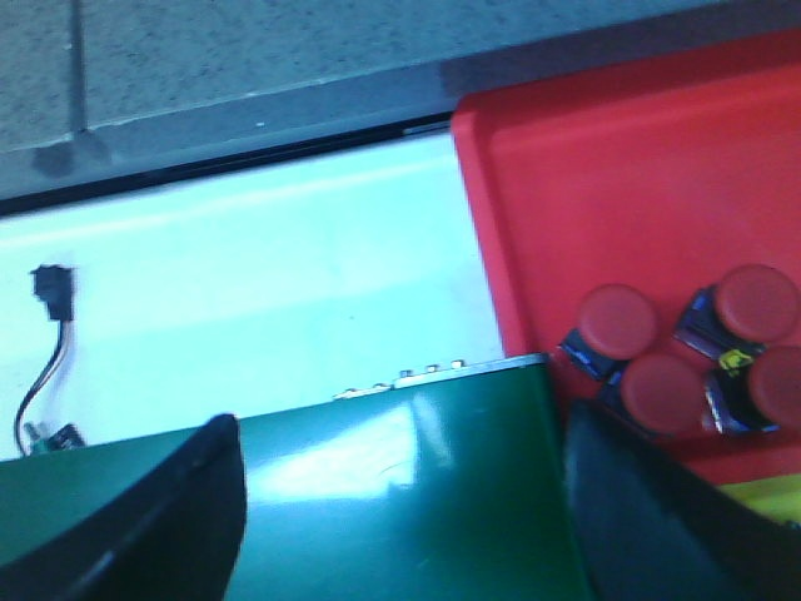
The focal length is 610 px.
Query: In order to align with the red button seen at (616,316), should the arm translate left or right?
Result: Right.
Query: In order to align with the red plastic tray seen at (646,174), should the arm translate left or right?
Result: Right.
Query: how far ahead of the gripper tips is the red button seen at (616,316) along its axis
I need it in cm. A rough figure will do. Say it as you would aloud.
Result: Eighteen centimetres.
Query: Estimate how much forward motion is left before the fingertips draw level with the red plastic tray. I need it in cm. A rough figure will do. Say it as you would aloud.
Result: Thirty centimetres.
